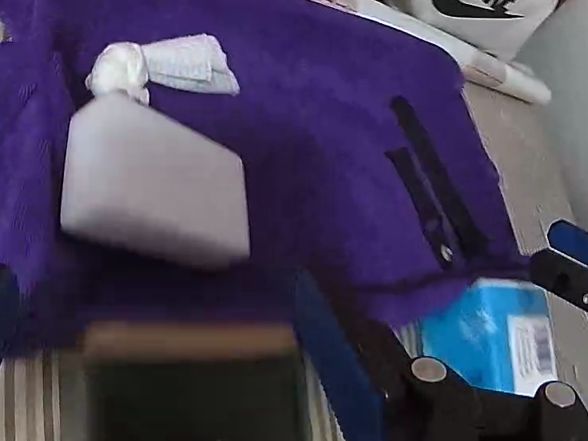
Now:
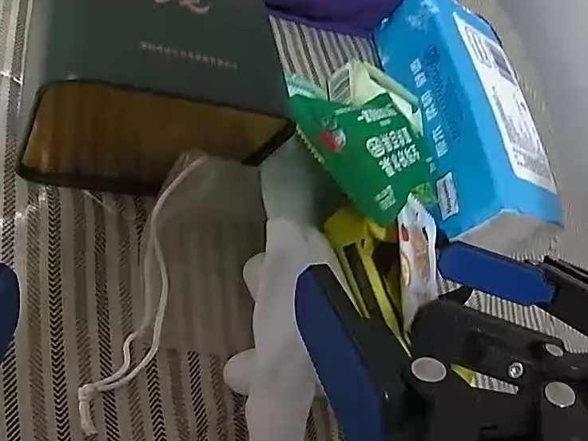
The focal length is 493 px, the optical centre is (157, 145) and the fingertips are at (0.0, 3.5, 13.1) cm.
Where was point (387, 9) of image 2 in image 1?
[442, 303]
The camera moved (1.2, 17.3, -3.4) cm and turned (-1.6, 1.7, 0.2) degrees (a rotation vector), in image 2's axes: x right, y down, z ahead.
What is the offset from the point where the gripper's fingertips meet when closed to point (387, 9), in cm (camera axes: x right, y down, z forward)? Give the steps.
Match in image 1: (442, 303)
Lens distortion: too large to triangulate
Depth by eye ~ 28.1 cm
Right of the camera ~ 14.6 cm
Down from the camera ~ -8.7 cm
Offset = (right, down, depth) - fingertips = (14.6, -8.7, 28.1) - (0.0, 3.5, 13.1) = (14.6, -12.2, 15.0) cm
Between the fingers? no
